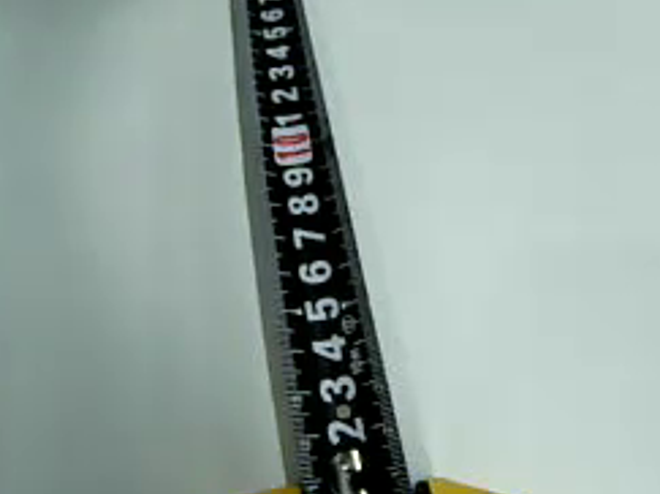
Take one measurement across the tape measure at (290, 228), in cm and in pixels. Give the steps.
Actual size ≈ 2.6 cm
Endpoints: (255, 237), (350, 215)
Size in pixels = √((350 − 255)² + (237 − 215)²) = 98 px
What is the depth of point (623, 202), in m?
0.160
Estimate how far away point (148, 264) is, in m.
0.155
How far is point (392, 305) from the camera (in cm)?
14.7
